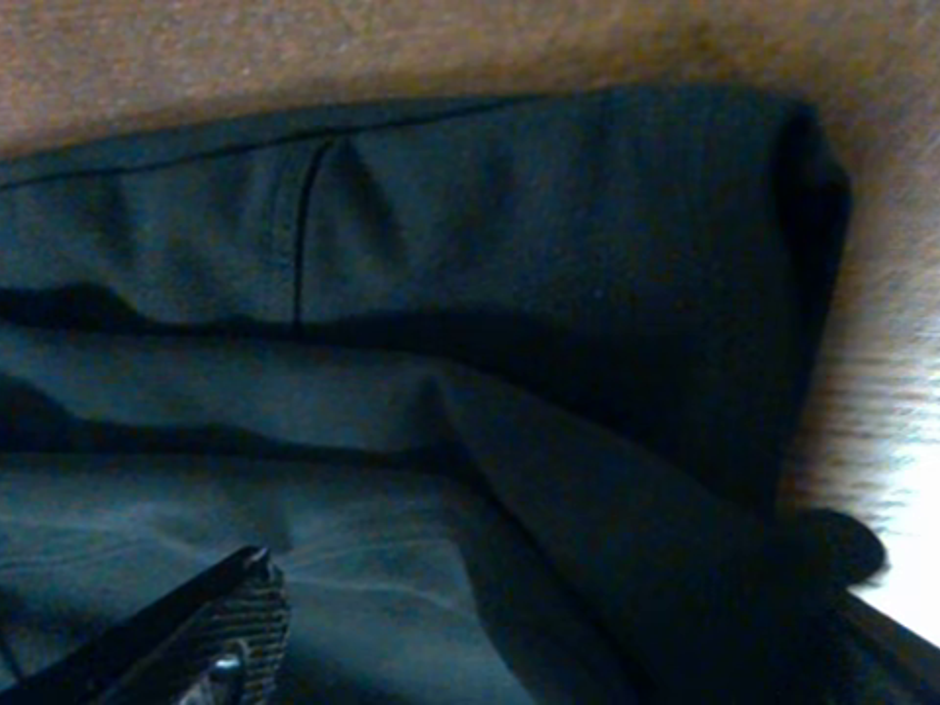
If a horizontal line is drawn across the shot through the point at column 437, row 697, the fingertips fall above it.
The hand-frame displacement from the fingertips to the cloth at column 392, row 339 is 2 cm left, 3 cm up and 2 cm forward.
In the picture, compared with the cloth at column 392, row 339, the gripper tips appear lower.
